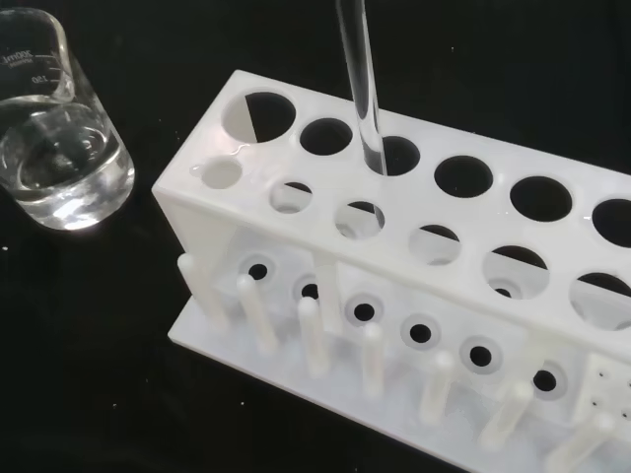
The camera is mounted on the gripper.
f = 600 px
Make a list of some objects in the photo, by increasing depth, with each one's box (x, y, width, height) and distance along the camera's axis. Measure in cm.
white plastic test tube rack: [154, 71, 477, 402]; 28.6 cm
glass beaker: [0, 8, 134, 222]; 30.2 cm

